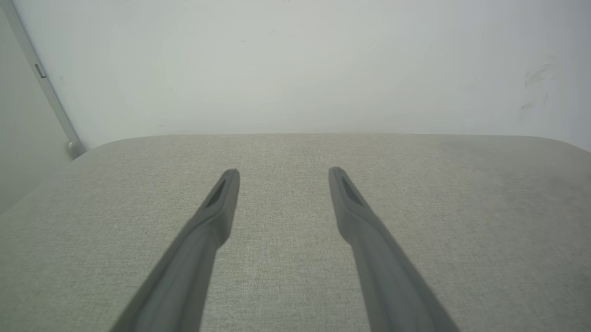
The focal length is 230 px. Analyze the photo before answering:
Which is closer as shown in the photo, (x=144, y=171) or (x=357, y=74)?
(x=144, y=171)

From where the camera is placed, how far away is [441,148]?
419 mm

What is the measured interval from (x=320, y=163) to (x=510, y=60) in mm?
667

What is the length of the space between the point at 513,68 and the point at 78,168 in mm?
1048

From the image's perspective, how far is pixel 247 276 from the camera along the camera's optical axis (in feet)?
0.677

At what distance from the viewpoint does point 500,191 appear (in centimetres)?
30.8

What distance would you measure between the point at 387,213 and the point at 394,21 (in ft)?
1.667

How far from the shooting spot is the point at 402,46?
580 millimetres

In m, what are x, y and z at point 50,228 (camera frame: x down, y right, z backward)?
(0.085, -0.286, -0.250)

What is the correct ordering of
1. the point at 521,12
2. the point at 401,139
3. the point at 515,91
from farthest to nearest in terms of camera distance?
the point at 515,91 > the point at 521,12 > the point at 401,139

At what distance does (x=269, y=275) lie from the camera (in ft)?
0.681

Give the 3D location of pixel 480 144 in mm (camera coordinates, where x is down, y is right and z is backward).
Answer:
(-24, 373, -441)

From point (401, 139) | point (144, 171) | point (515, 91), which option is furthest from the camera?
point (515, 91)

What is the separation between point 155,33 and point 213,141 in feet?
1.149

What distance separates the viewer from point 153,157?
0.386 metres

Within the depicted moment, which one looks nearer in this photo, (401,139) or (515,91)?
(401,139)

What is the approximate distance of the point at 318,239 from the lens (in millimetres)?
241

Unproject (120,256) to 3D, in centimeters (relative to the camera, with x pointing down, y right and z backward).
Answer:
(10.1, -17.5, -22.1)

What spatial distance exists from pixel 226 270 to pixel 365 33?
59.8 cm

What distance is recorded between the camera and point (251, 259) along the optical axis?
0.722 feet

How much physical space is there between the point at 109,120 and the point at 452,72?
3.332ft

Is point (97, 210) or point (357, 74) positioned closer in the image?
point (97, 210)

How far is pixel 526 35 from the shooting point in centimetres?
56.5
